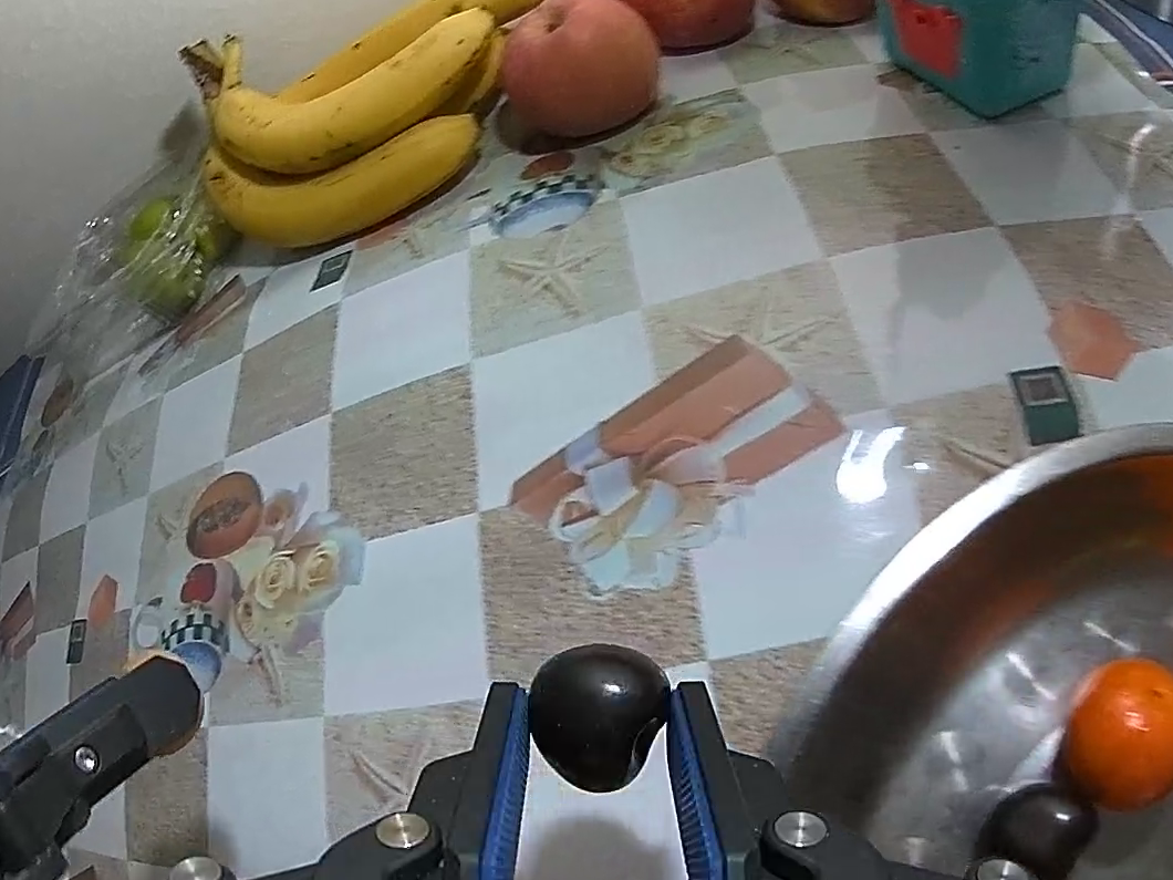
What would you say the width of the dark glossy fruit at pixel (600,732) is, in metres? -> Around 0.024 m.
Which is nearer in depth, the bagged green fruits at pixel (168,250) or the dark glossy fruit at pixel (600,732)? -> The dark glossy fruit.
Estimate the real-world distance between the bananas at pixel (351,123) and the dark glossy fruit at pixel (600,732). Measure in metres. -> Around 0.294 m.
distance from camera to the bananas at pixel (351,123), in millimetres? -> Around 263 mm.
